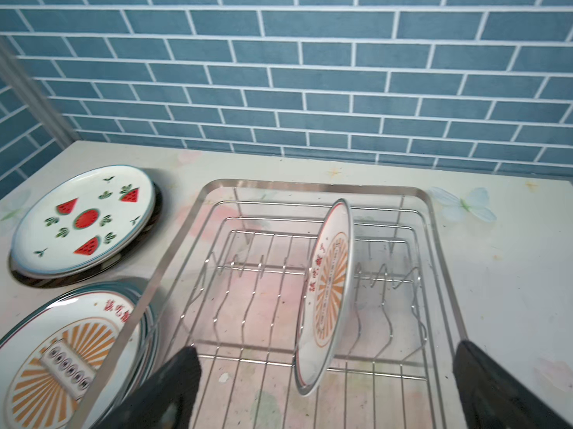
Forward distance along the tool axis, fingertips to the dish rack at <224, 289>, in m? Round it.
0.23
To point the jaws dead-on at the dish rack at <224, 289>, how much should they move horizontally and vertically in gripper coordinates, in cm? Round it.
14 to the left; 19 down
